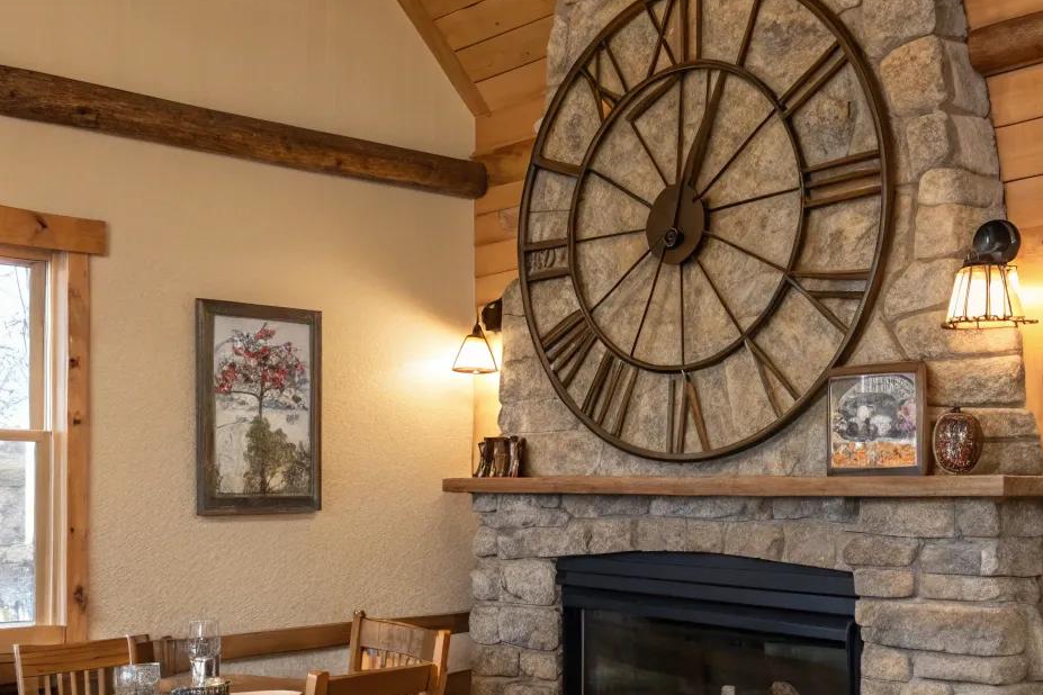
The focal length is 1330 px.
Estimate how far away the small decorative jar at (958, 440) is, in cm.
347.3
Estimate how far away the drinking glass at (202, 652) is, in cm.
391.8
